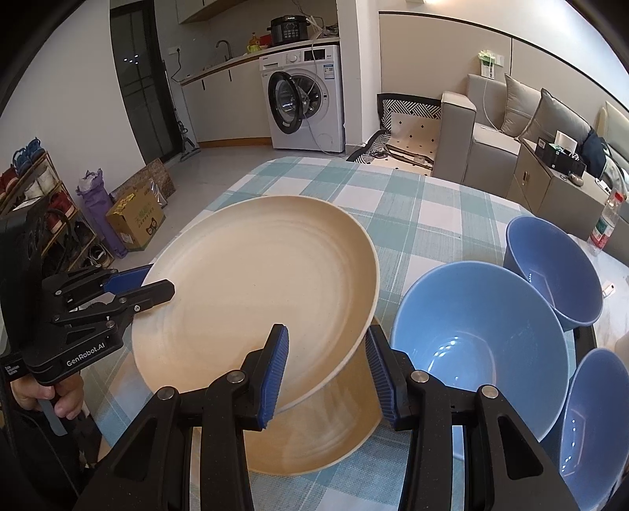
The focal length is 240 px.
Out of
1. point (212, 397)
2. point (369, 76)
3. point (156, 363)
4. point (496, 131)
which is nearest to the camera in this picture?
point (212, 397)

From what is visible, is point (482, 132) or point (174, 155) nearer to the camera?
point (482, 132)

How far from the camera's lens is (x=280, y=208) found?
0.682ft

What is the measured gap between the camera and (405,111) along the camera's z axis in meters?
1.579

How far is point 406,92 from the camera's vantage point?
4.816 ft

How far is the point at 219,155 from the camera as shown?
1.967 meters

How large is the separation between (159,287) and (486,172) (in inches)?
56.77

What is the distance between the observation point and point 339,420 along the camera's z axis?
0.589ft

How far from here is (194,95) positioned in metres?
1.681

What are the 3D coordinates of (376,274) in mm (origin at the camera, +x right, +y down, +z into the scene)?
(31, 2, 145)

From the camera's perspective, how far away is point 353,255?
0.559ft

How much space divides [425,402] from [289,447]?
0.162 meters

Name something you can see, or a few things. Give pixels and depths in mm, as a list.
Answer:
- tilted plate [251,295]: 176 mm

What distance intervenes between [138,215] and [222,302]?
135.0 cm

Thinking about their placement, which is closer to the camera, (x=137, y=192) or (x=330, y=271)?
(x=330, y=271)

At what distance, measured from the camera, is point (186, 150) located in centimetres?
209.4

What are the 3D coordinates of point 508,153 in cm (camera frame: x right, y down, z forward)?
(95.4, -61.9, 86.9)

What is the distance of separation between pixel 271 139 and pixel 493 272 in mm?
2130
